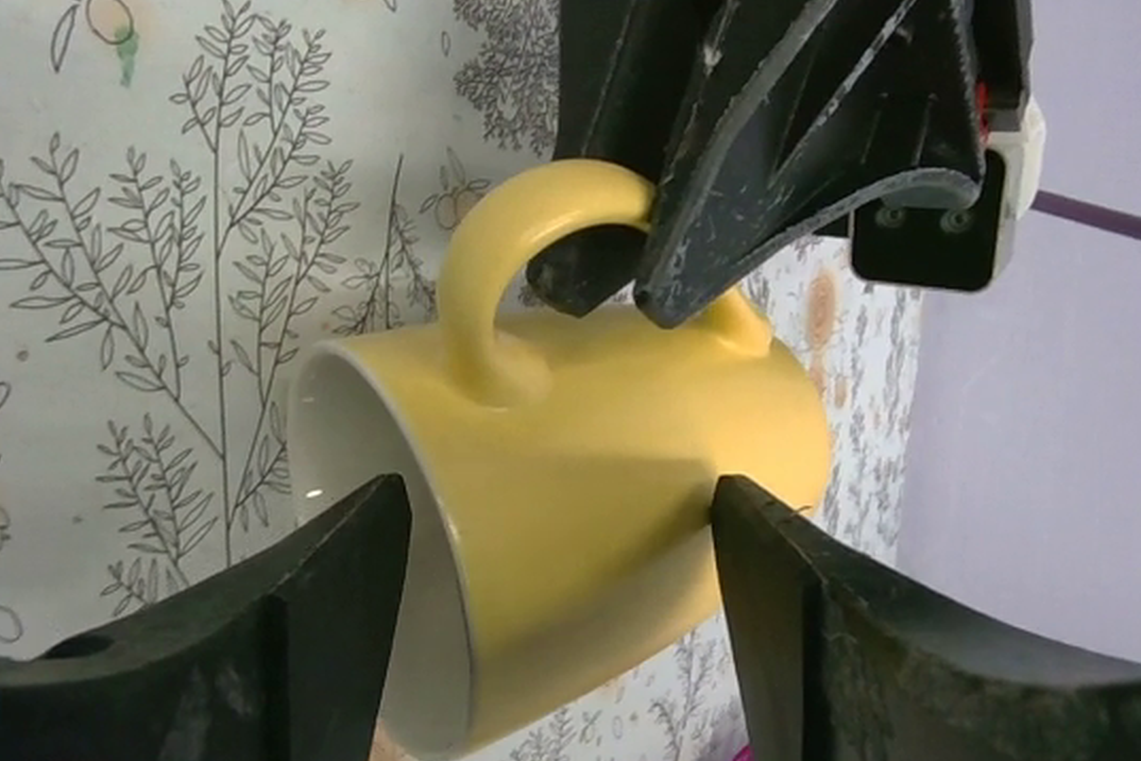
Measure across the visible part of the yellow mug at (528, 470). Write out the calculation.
True size ≈ 7.1 cm
Edge pixels: (407, 328), (673, 638)
Size in pixels = √((673 - 407)² + (638 - 328)²) = 408 px
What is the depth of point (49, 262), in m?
0.143
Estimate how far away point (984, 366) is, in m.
0.552
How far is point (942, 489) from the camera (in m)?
0.571
